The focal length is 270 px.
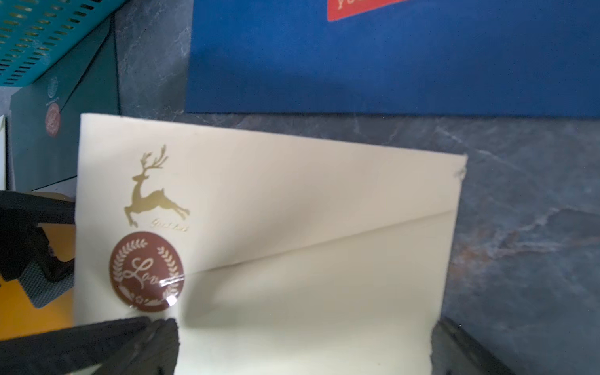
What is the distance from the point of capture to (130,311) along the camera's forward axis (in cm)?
11.5

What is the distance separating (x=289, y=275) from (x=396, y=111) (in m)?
0.075

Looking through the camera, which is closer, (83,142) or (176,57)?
(83,142)

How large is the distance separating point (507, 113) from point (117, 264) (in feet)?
0.512

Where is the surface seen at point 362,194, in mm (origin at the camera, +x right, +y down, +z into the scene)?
(24, 2, 103)

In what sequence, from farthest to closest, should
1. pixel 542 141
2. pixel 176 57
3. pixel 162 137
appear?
1. pixel 176 57
2. pixel 162 137
3. pixel 542 141

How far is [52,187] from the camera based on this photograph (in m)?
0.260

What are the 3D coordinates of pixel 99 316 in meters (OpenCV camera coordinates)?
(-0.088, 0.053, 0.119)

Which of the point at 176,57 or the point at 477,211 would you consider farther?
the point at 176,57

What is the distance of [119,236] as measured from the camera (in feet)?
0.364

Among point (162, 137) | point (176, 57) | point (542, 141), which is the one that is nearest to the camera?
point (542, 141)

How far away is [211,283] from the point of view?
0.113 metres

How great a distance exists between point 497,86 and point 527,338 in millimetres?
77

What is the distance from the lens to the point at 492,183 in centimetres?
8.9

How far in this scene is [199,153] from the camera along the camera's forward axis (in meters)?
0.104

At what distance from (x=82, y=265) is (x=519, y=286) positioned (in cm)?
17.0

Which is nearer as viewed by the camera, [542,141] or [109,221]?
[542,141]

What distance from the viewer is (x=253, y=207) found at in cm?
10.8

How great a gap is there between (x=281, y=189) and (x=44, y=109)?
30.1 centimetres

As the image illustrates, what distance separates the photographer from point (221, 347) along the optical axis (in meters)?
0.121

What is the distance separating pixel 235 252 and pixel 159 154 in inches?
1.86

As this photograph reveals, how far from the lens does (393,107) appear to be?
4.05 inches

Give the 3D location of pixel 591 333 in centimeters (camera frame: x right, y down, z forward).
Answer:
(8.6, 4.0, 7.8)
